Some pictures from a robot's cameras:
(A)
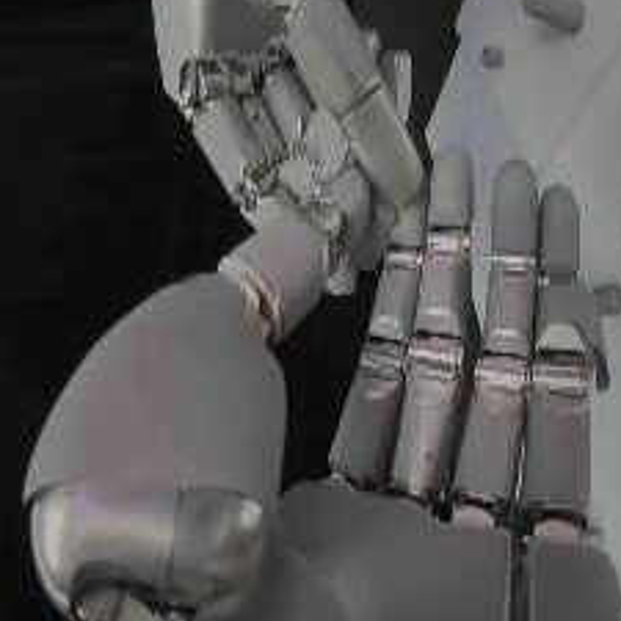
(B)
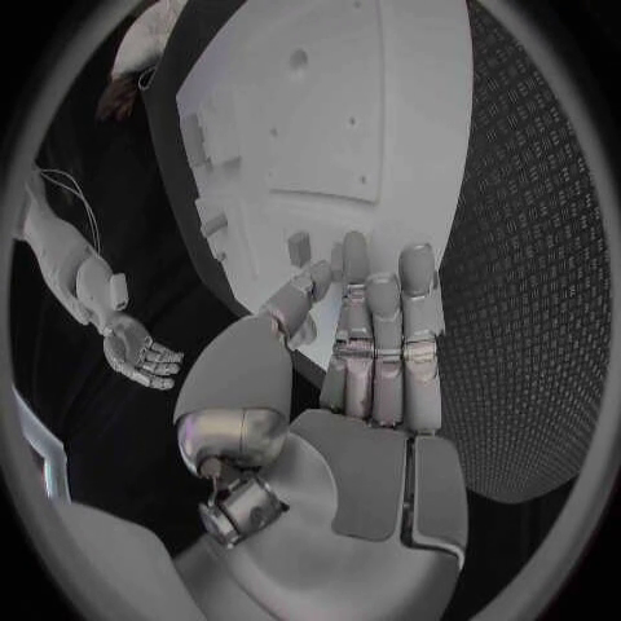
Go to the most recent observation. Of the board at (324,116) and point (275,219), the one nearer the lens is the board at (324,116).
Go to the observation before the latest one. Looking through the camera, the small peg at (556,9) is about 15 cm away.
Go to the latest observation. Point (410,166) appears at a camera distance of 8 cm.
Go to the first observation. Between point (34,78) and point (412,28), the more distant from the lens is point (34,78).
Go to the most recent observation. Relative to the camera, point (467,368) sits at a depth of 11 cm.
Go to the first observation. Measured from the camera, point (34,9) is 94 cm away.
